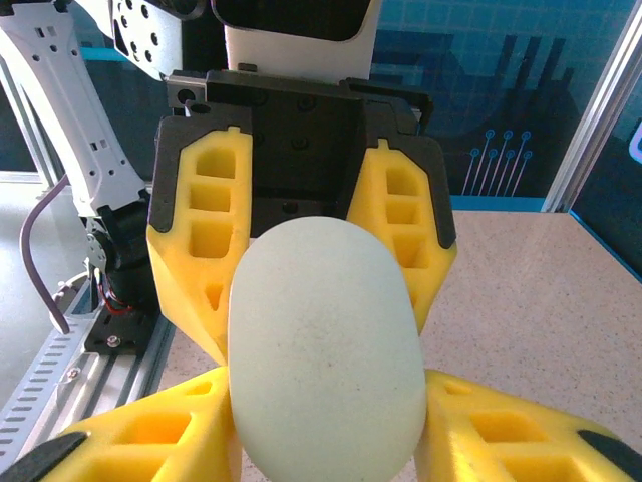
The point at <542, 292> or the point at <368, 235>, which one's closer? Reply in plain English. Answer: Closer: the point at <368, 235>
Which object has the greater depth, the point at <316, 242> or the point at <124, 104>? Reply in plain English. Answer: The point at <124, 104> is farther.
need distance the point at <182, 118> to the point at <368, 235>
Measure in mm. Reply in plain English. Answer: Just about 65mm.
